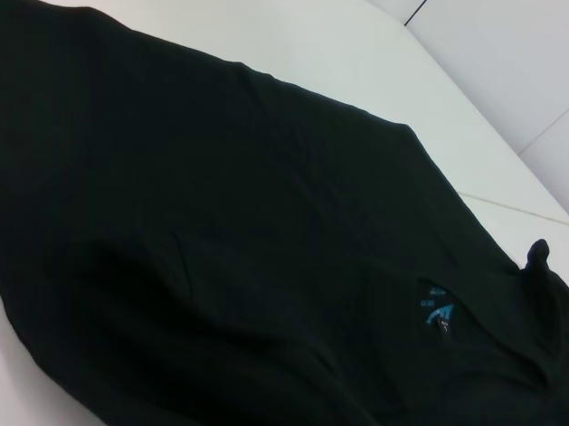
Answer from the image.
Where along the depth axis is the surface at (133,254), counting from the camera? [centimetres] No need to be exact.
25 centimetres.

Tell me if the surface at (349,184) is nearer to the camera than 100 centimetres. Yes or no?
Yes.

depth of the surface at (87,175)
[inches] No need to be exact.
11 inches.

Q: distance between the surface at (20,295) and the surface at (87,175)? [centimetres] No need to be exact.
8 centimetres.

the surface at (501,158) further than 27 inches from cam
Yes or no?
Yes.

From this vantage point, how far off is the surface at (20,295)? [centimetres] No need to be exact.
21 centimetres.

